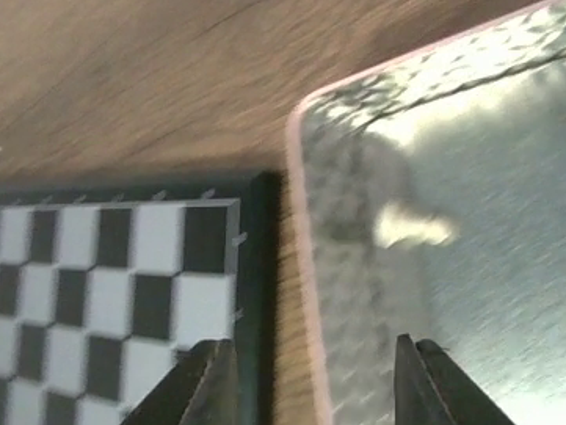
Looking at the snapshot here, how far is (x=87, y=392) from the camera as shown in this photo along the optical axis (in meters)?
0.315

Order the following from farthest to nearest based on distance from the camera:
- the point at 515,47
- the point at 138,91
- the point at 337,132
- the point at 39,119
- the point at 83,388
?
the point at 39,119
the point at 138,91
the point at 83,388
the point at 337,132
the point at 515,47

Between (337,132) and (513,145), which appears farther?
(337,132)

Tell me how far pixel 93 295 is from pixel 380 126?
0.174 metres

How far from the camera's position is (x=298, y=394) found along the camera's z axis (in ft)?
0.851

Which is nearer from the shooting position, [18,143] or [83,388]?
[83,388]

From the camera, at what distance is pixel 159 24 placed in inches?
13.14

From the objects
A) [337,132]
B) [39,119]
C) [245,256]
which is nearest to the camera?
[337,132]

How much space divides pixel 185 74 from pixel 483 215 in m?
0.176

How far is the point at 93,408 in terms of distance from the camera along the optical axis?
0.311 meters

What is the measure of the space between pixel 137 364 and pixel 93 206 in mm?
87

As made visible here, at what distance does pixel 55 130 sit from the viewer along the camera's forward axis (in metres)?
0.385

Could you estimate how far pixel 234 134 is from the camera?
0.961 ft

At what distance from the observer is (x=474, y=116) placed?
21.7cm

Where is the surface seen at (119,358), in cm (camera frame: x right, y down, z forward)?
(-7.8, 6.9, 30.3)

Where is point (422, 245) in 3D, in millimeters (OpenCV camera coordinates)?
(52, 12, 227)

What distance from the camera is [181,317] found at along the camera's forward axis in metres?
0.281

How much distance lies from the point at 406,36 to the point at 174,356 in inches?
6.75

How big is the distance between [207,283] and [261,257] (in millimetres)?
30

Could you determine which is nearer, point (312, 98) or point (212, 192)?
point (312, 98)

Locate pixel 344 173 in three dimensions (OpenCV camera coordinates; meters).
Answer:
(0.024, -0.015, 0.234)

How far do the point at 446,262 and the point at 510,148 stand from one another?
47 mm

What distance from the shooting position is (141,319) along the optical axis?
0.296m
